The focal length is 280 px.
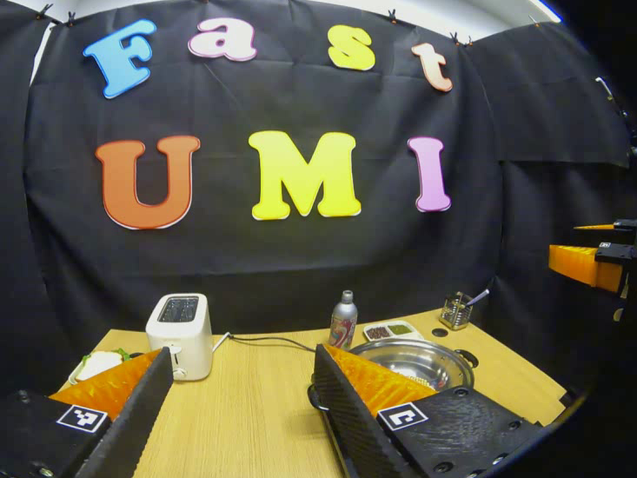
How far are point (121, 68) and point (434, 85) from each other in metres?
1.131

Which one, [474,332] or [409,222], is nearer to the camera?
[474,332]

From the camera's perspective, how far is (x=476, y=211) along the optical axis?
3.037 feet

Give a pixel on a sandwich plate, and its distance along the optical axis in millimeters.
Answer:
(92, 366), 385 millimeters

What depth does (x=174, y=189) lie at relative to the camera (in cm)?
66.4

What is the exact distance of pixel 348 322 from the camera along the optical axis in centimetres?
60.9

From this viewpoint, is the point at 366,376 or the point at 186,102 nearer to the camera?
the point at 366,376

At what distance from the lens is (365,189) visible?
2.839 feet

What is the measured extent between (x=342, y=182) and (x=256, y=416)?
0.731 meters

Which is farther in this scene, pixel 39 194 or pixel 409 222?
pixel 409 222

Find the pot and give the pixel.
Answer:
(421, 361)

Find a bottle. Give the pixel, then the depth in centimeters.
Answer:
(342,320), 61.1 centimeters

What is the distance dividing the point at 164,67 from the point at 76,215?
0.580 metres

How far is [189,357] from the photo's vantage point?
1.455 ft

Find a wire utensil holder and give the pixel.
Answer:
(457, 311)

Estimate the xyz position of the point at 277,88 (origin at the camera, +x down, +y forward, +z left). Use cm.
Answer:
(-52.2, 73.1, 9.7)

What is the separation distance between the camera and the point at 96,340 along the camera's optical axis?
61.6 cm

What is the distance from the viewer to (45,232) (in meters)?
0.508

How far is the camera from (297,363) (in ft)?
1.960

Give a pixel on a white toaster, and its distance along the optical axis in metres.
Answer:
(182, 335), 0.436 metres

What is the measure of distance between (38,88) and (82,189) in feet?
1.657

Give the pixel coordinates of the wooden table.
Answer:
(250, 437)

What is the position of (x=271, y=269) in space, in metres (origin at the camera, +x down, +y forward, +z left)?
(0.102, 0.792, 0.134)
